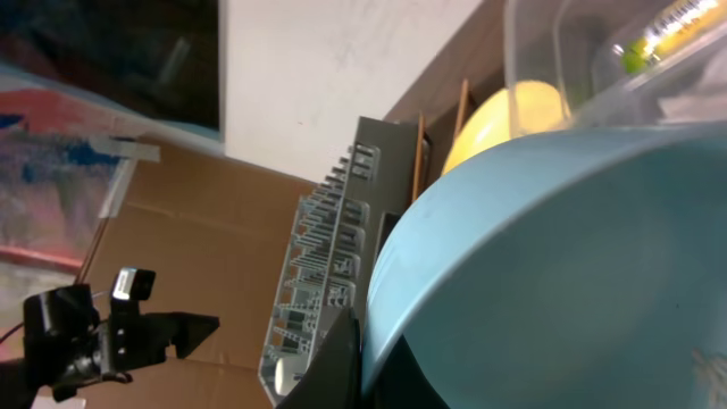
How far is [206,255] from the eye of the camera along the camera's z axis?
3.530 feet

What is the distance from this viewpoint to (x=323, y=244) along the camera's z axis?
68.6 cm

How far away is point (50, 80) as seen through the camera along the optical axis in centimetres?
102.5

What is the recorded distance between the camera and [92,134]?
106.7 centimetres

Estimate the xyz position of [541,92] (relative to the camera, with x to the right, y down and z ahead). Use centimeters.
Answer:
(10.1, -6.2, 20.5)

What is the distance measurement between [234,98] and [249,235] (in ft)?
1.44

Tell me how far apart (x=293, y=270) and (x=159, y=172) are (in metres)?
0.52

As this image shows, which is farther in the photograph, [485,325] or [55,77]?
[55,77]

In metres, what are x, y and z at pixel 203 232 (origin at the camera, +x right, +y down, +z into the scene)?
(-0.463, 0.087, 1.090)

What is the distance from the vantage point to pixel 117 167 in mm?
1066

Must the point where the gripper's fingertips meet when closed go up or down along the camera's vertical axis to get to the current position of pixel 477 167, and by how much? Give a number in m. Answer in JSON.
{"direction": "up", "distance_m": 0.042}

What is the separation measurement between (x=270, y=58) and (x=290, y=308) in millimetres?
574

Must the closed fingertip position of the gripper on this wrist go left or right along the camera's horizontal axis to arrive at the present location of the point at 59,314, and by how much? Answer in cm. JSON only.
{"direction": "left", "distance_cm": 38.4}

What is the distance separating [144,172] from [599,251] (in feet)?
3.96

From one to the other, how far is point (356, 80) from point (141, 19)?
43.0cm

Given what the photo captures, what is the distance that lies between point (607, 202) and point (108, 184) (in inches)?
48.69

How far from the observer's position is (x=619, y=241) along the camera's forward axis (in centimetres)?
9.8

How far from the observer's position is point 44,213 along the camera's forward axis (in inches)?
38.73

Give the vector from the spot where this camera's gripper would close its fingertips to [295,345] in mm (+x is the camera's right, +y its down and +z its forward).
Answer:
(-150, 299, 763)

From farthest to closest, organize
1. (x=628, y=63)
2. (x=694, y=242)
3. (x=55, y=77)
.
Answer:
(x=55, y=77) → (x=628, y=63) → (x=694, y=242)

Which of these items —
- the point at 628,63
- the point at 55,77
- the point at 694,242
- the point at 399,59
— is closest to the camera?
the point at 694,242

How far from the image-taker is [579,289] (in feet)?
0.34

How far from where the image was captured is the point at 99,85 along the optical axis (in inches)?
39.04

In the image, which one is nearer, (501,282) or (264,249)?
(501,282)

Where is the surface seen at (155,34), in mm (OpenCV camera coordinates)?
(-415, -340, 739)

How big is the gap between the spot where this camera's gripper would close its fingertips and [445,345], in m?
0.03
